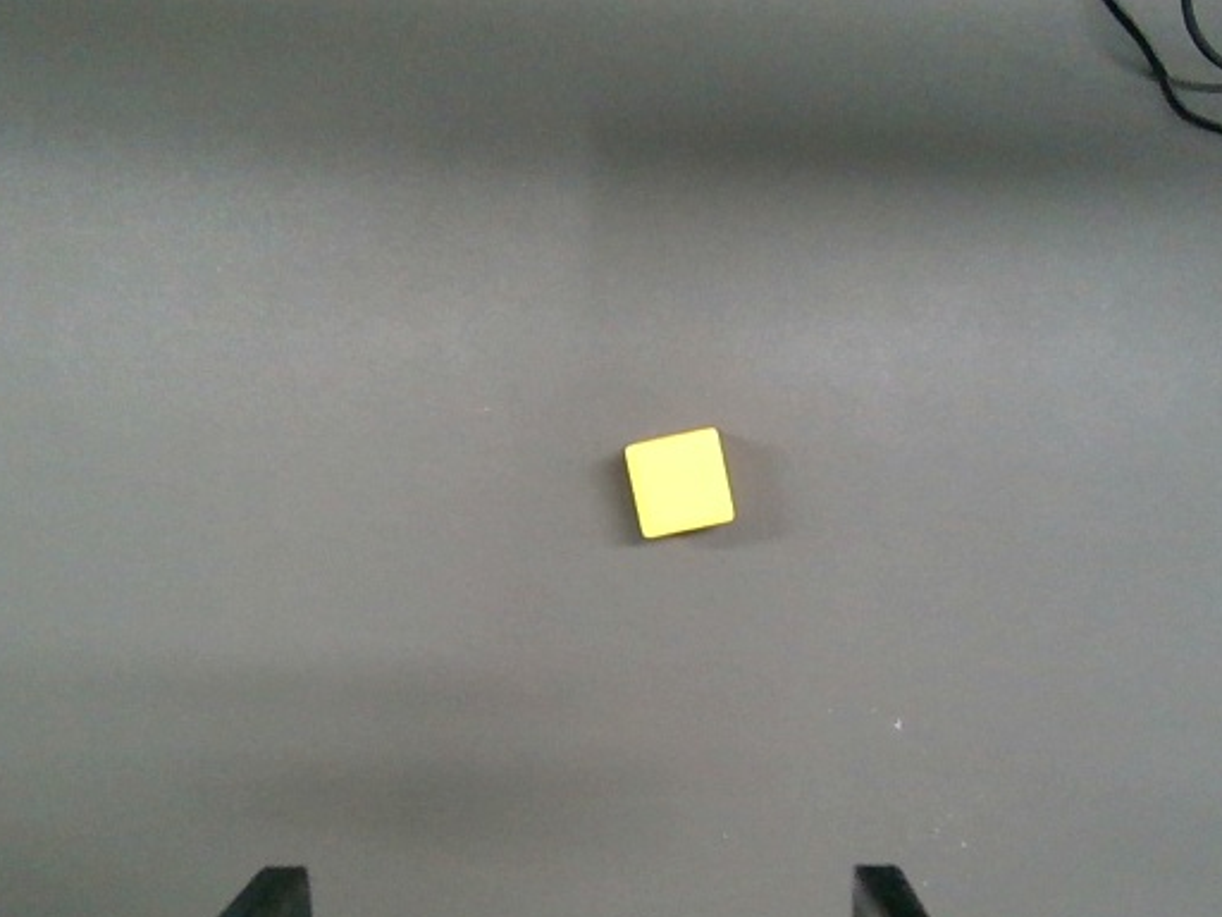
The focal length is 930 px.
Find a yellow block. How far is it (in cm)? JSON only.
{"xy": [679, 478], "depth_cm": 49.3}
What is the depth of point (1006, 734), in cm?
55.4
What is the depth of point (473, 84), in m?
0.516
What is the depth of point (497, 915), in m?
0.592
